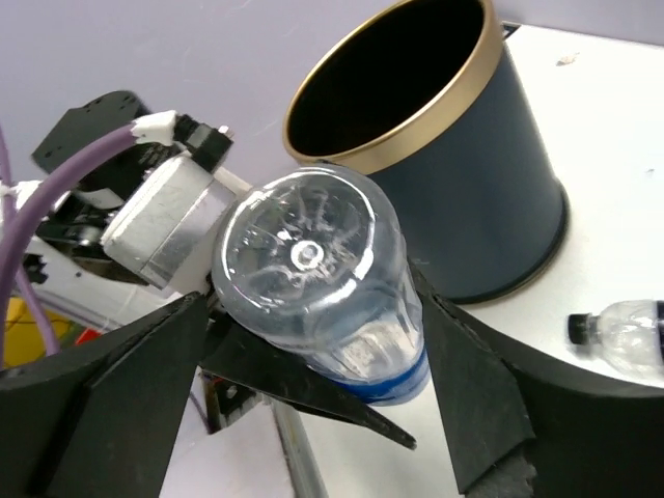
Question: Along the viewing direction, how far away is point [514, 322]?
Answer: about 0.459 meters

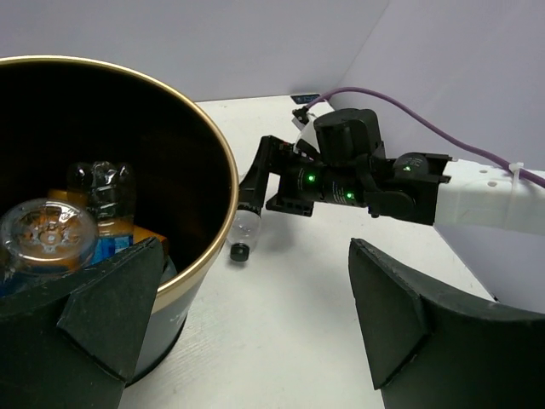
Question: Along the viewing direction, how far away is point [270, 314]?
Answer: about 0.507 meters

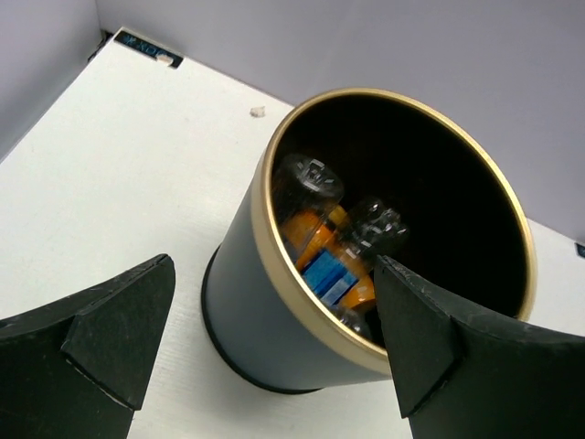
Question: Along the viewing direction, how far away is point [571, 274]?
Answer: about 0.700 meters

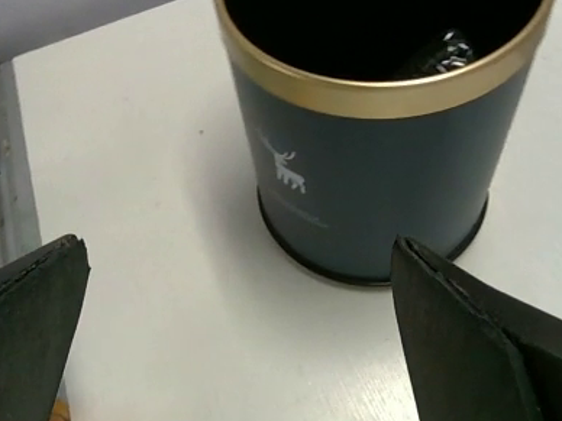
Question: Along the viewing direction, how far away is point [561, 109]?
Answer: about 0.630 meters

